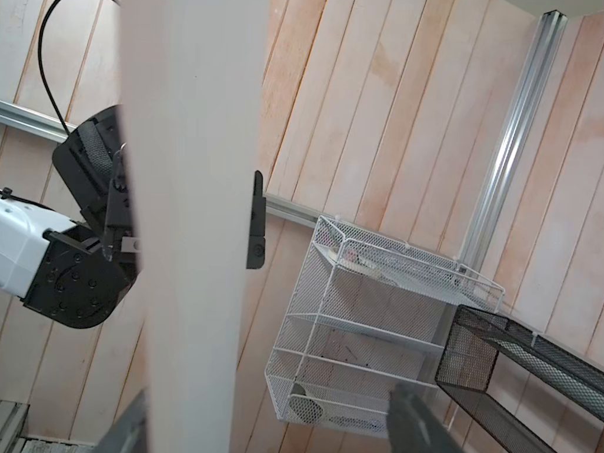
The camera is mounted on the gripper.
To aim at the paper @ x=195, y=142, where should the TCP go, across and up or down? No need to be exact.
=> Left by 1 cm / up by 7 cm.
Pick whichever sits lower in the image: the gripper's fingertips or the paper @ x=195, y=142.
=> The gripper's fingertips.
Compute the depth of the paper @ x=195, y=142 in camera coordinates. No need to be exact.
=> 5 cm.
